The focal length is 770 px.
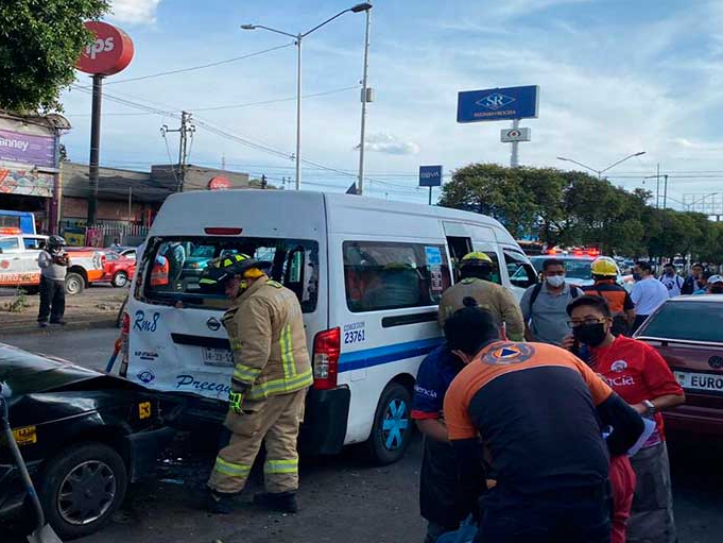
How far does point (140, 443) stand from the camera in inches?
185

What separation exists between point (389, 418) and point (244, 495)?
4.52 feet

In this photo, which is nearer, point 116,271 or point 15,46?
point 15,46

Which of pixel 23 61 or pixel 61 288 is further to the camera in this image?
pixel 61 288

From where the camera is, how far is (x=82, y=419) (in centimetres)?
435

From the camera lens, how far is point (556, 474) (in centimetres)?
242

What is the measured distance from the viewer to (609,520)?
259 cm

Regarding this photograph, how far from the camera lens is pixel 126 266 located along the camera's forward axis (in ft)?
79.8

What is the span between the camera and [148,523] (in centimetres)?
475

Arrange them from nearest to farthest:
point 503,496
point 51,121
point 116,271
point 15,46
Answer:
point 503,496, point 15,46, point 116,271, point 51,121

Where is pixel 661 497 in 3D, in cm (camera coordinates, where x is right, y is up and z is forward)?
(139, -105, 368)

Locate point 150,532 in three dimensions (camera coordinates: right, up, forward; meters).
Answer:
(-1.28, -1.59, 4.60)

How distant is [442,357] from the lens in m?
3.46

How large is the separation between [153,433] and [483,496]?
112 inches

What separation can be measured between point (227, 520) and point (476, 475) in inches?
101

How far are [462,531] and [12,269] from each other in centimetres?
1901

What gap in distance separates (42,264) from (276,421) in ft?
32.2

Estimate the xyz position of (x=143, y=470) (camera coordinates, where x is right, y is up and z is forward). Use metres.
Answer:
(-1.36, -1.25, 4.75)

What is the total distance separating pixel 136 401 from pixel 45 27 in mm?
5444

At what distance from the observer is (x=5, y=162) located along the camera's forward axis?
32.8 meters

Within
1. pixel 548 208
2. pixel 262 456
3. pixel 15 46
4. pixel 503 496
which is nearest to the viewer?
pixel 503 496

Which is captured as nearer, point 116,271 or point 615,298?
point 615,298

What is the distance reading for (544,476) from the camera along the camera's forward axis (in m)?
2.42
